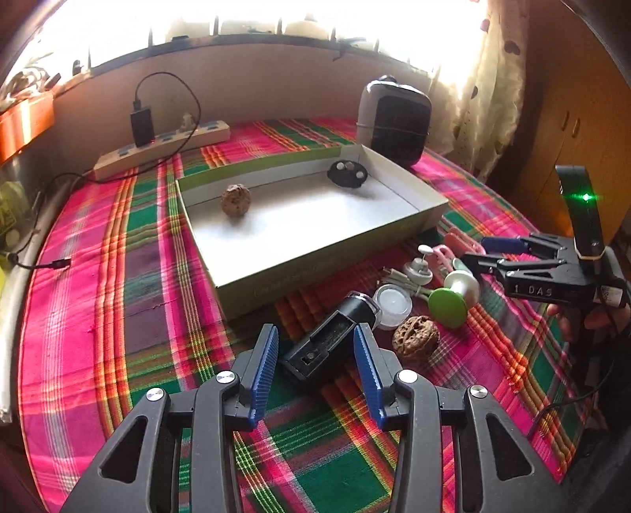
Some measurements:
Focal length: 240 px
**Question:** Could you check which is nearer to the camera, the walnut at <235, 200> or the white cap at <392, 306>?
**Answer:** white cap

**Question:** Which sits further from the lens, the dark round disc at <347, 174> or the black flashlight at <331, 339>?
**Answer:** dark round disc

**Question:** Planning a pinch grasp on the dark round disc at <347, 174>: how wide is it in centimeters? Just the number.
**Answer:** 4.4

**Question:** distance from camera to the green-and-white knob at <453, 296> in centimeters? Just the number.
**Answer:** 14.5

**Question:** The shallow green-and-white box at <327, 261> or the charger at <141, 127>, which one's closer?
**Answer:** shallow green-and-white box

